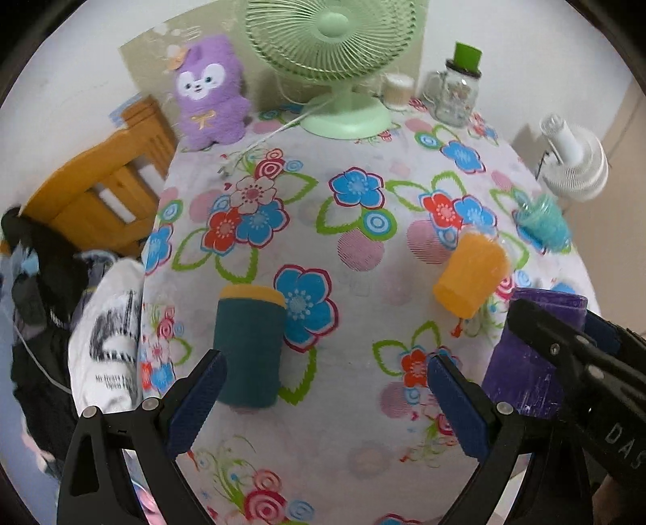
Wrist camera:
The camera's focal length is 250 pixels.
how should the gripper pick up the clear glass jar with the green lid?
Grip it gently around the glass body and keep it upright, since it could break or spill.
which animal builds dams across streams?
The beaver
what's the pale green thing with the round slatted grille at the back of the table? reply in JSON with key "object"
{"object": "fan"}
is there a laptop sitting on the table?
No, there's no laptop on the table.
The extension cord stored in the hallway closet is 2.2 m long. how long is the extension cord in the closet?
2.2 m
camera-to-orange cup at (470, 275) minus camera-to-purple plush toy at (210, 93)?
-83 mm.
